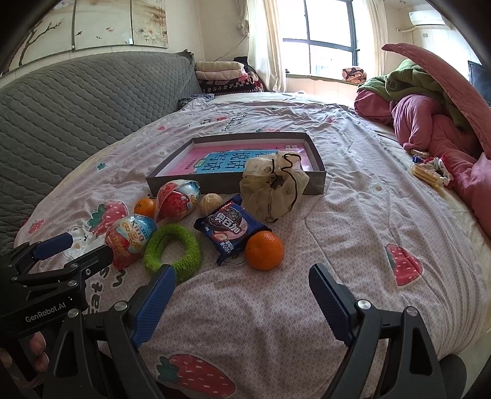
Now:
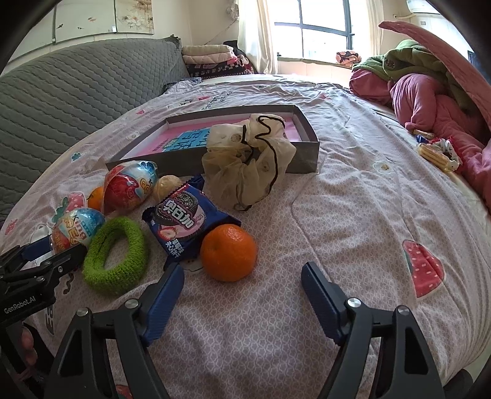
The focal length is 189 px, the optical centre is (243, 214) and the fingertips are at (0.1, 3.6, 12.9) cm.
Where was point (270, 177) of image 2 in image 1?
[291, 199]
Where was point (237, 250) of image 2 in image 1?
[273, 247]
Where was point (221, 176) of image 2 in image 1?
[255, 197]
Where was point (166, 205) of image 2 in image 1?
[217, 216]
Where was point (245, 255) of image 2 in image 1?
[278, 251]
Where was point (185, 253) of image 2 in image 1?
[234, 250]
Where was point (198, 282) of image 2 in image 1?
[243, 270]
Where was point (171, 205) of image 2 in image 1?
[221, 216]
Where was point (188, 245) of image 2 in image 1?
[236, 245]
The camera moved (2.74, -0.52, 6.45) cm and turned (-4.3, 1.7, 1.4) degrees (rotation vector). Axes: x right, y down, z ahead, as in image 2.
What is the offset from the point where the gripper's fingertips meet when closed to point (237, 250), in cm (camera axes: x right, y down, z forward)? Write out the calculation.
Match in image 1: (273, 247)
Lens distortion: small
With the camera's turn undone = (273, 247) rotated by (4.3, -1.7, -1.4) degrees = (268, 232)
Parallax in x = 268 - 237 = 31 px
Pixels from centre = 268 - 243 = 25 px
Depth = (focal length * move right - pixels from centre * move ahead) / parallax = (189 * 2.74 - 25 * 6.45) / 31 = (517.86 - 161.25) / 31 = 356.61 / 31 = 11.5 cm
Right of the camera = (x - centre x) * depth / focal length = (237 - 243) * 11.5 / 189 = -0.4 cm
Down from the camera = (y - centre y) * depth / focal length = (250 - 214) * 11.5 / 189 = 2.2 cm
From the fingertips = (right, down, depth) - fingertips = (-0.4, 2.2, 11.5) - (0.1, 3.6, 12.9) = (-0.5, -1.4, -1.4) cm
Between the fingers? maybe
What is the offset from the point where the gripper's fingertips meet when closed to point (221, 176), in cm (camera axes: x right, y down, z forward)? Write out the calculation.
Match in image 1: (255, 197)
Lens distortion: small
With the camera's turn undone = (255, 197) rotated by (4.3, -1.7, -1.4) degrees = (249, 182)
Parallax in x = 249 - 221 = 28 px
Pixels from centre = 249 - 243 = 6 px
Depth = (focal length * move right - pixels from centre * move ahead) / parallax = (189 * 2.74 - 6 * 6.45) / 28 = (517.86 - 38.7) / 28 = 479.16 / 28 = 17.1 cm
Right of the camera: about -2.1 cm
Down from the camera: about -3.6 cm
From the fingertips = (right, down, depth) - fingertips = (-2.1, -3.6, 17.1) - (0.1, 3.6, 12.9) = (-2.2, -7.2, 4.2) cm
Between the fingers? no
